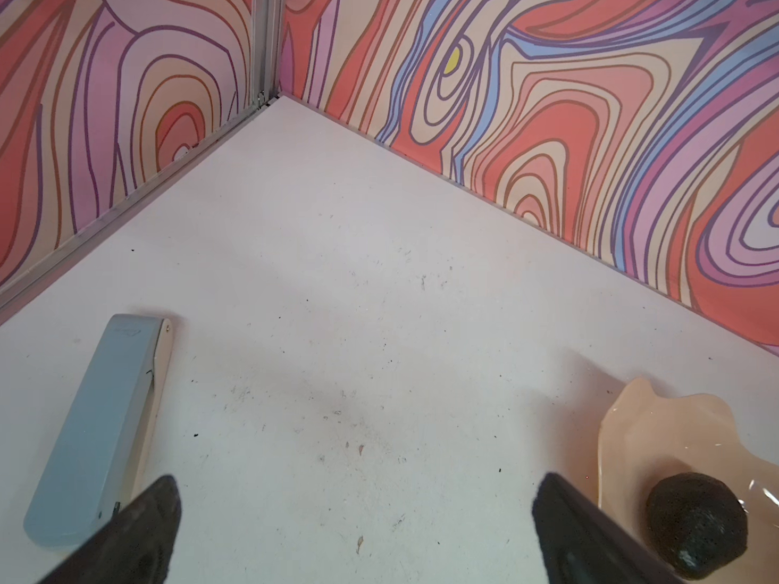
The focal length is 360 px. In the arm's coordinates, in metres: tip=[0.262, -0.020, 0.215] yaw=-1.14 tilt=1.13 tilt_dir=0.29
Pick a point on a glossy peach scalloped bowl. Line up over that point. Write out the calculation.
Glossy peach scalloped bowl: at (661, 436)
Where the gripper would land: (265, 555)
Offset right in the picture: about 0.376 m
Offset up in the picture: about 0.092 m
Picture right, in the arm's axes = (cos(yaw), sin(yaw)) = (cos(-1.14), sin(-1.14)) = (0.418, -0.909)
Picture up, in the arm's axes = (-sin(yaw), cos(yaw)) = (0.909, 0.418)
Move = offset right * picture right + offset up * picture up = 0.376 * (0.418, -0.909) + 0.092 * (0.909, 0.418) = (0.241, -0.303) m
Target = tip + move = (0.262, -0.020) + (0.241, -0.303) = (0.503, -0.323) m
Distance to move = sqrt(0.241^2 + (-0.303)^2) = 0.387 m
Lined up before moving (within 0.02 m)? 0.387 >= 0.02, so no
